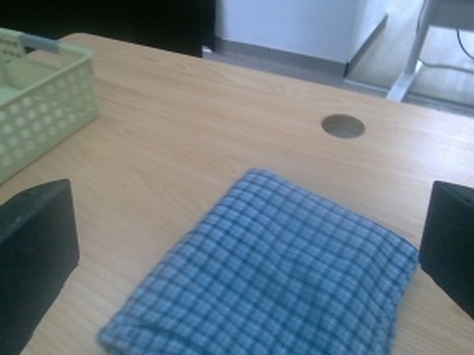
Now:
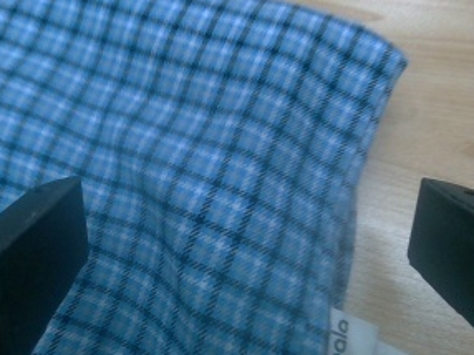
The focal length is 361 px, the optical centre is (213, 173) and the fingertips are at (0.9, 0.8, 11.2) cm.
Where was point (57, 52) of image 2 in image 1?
[271, 215]
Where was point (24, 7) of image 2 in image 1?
[260, 194]
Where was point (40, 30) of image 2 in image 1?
[265, 205]
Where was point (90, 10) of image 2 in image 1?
[288, 203]
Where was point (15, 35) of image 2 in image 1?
[255, 205]
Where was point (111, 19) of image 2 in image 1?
[297, 208]
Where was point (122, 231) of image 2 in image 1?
[292, 296]
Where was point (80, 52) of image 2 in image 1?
[280, 218]
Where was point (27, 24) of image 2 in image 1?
[260, 201]
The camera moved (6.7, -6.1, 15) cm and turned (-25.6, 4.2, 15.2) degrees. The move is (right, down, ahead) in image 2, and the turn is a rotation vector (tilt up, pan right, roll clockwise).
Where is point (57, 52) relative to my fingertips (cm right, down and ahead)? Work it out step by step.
In image 1: (271, 215)
Lens distortion: small
Corrected for the turn = (271, 215) rotated by (25.6, -4.2, -15.2) degrees = (234, 37)
Parallax in x = 234 - 57 = 177 px
Pixels from centre = 234 - 213 = 21 px
Depth = (focal length · move right - pixels from centre · move ahead) / parallax = (361 · 6.7 - 21 · 15) / 177 = (2418.7 - 315) / 177 = 2103.7 / 177 = 11.9 cm
Right of the camera = (x - centre x) · depth / focal length = (57 - 213) · 11.9 / 361 = -5.1 cm
Down from the camera = (y - centre y) · depth / focal length = (52 - 173) · 11.9 / 361 = -4.0 cm
From the fingertips = (right, down, depth) - fingertips = (-5.1, -4.0, 11.9) - (0.9, 0.8, 11.2) = (-6.0, -4.8, 0.7) cm
If I closed now, would that point be between the fingertips? no
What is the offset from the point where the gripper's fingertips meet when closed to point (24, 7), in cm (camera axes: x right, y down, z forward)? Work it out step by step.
In image 1: (260, 194)
Lens distortion: small
Corrected for the turn = (260, 194) rotated by (25.6, -4.2, -15.2) degrees = (217, 17)
Parallax in x = 217 - 24 = 193 px
Pixels from centre = 217 - 213 = 4 px
Depth = (focal length · move right - pixels from centre · move ahead) / parallax = (361 · 6.7 - 4 · 15) / 193 = (2418.7 - 60) / 193 = 2358.7 / 193 = 12.2 cm
Right of the camera = (x - centre x) · depth / focal length = (24 - 213) · 12.2 / 361 = -6.4 cm
Down from the camera = (y - centre y) · depth / focal length = (7 - 173) · 12.2 / 361 = -5.6 cm
From the fingertips = (right, down, depth) - fingertips = (-6.4, -5.6, 12.2) - (0.9, 0.8, 11.2) = (-7.3, -6.4, 1.0) cm
If I closed now, would that point be between the fingertips? no
